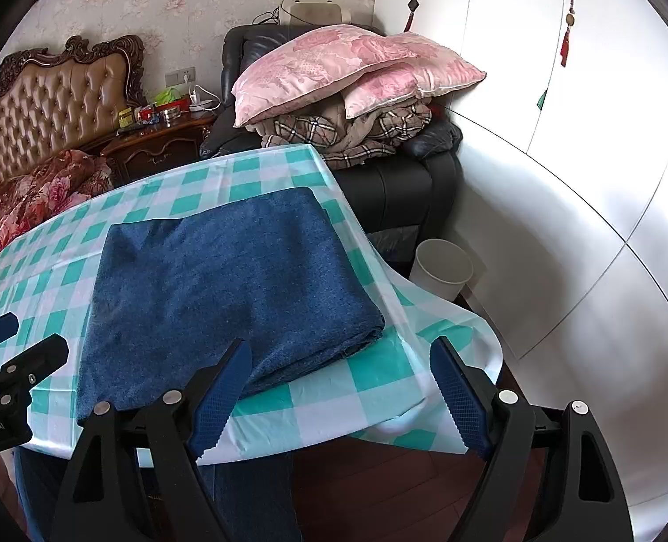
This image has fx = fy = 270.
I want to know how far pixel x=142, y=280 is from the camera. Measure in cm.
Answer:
27.6
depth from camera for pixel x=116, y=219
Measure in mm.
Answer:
414
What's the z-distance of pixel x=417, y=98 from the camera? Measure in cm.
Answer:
75.7
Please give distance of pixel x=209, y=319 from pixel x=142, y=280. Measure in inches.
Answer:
4.9
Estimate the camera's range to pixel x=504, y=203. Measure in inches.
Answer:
30.5
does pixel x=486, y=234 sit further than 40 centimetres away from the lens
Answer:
yes
